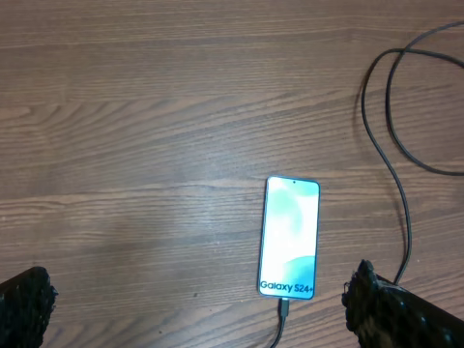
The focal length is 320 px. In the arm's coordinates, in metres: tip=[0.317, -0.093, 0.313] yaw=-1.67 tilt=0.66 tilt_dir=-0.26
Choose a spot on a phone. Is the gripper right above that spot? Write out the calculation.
Phone: at (287, 269)
Going straight down, the gripper lands at: (173, 247)
Offset right in the picture ≈ 0.149 m
Offset up in the picture ≈ -0.027 m
Picture right, in the arm's axes = (cos(yaw), sin(yaw)) = (cos(-1.67), sin(-1.67)) = (-0.099, -0.995)
Picture up, in the arm's axes = (-sin(yaw), cos(yaw)) = (0.995, -0.099)
Move = offset right * picture right + offset up * picture up = 0.149 * (-0.099, -0.995) + (-0.027) * (0.995, -0.099) = (-0.042, -0.146) m
New position = tip + move = (0.317, -0.093) + (-0.042, -0.146) = (0.275, -0.239) m
Distance to move = sqrt((-0.042)^2 + (-0.146)^2) = 0.152 m
Lined up (within 0.02 m)? 0.152 >= 0.02, so no
